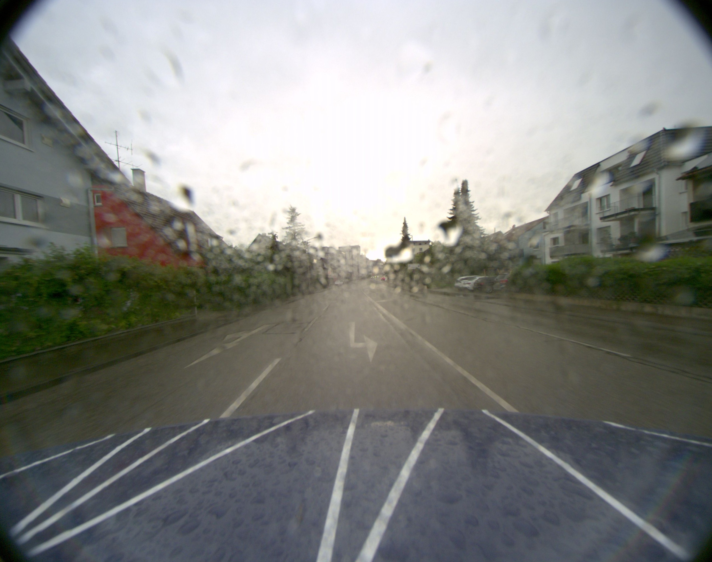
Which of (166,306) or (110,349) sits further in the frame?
(166,306)

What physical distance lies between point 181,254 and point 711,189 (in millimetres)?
34174

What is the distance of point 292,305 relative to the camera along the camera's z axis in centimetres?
1824

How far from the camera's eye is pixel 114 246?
16503mm

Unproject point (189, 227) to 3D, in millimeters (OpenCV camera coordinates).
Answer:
(-13245, -4419, 19702)

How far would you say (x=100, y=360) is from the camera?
6701 millimetres

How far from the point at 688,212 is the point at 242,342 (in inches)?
1026

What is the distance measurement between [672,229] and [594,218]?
622 cm

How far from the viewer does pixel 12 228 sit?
28.7 feet

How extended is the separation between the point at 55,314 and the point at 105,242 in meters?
14.8

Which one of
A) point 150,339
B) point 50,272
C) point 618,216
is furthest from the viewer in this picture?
point 618,216

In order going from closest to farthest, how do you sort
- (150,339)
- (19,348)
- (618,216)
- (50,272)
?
(19,348)
(50,272)
(150,339)
(618,216)

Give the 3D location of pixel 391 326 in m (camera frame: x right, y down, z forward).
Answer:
(1.25, 1.55, 9.21)

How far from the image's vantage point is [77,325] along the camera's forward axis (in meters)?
6.27

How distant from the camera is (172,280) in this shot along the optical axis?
30.3 feet

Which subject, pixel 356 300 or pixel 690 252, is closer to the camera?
pixel 690 252

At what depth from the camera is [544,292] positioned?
1324cm

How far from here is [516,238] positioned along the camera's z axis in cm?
3800

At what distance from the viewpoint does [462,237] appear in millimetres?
39977

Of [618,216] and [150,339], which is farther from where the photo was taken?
[618,216]

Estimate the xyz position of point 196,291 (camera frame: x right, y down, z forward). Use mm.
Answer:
(-6725, 338, 10439)

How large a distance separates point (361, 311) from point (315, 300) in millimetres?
9580

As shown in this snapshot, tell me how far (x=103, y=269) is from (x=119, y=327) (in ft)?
5.81
